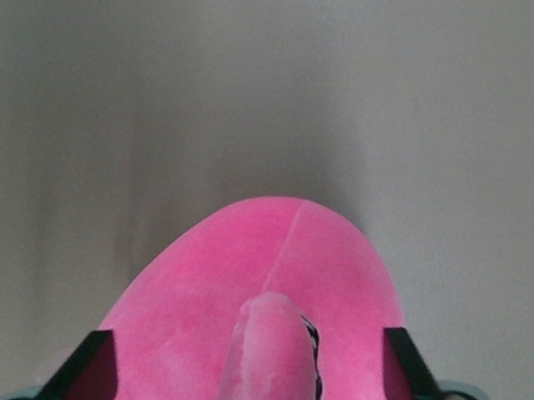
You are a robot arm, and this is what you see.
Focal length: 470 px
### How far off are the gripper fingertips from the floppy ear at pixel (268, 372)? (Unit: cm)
2.3 centimeters

